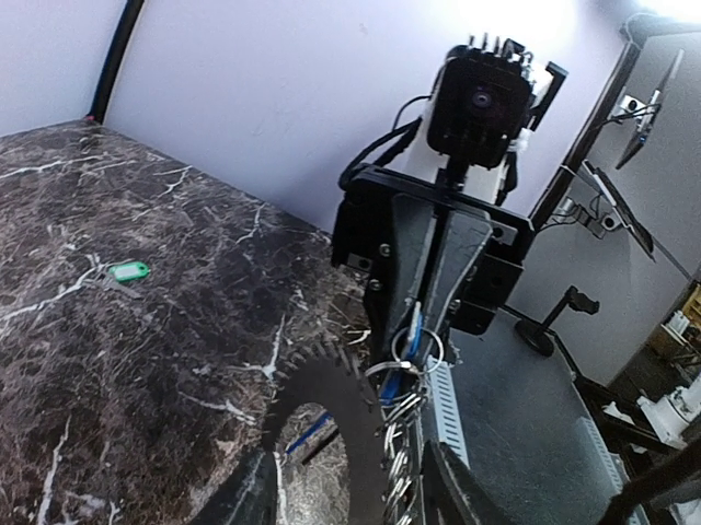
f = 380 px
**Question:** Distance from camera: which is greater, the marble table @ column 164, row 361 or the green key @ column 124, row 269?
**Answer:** the green key

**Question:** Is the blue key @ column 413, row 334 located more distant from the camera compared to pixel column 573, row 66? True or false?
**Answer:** false

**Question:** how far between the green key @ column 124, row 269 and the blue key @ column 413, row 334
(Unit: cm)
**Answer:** 35.7 cm

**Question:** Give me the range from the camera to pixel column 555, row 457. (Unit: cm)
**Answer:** 42.9 cm

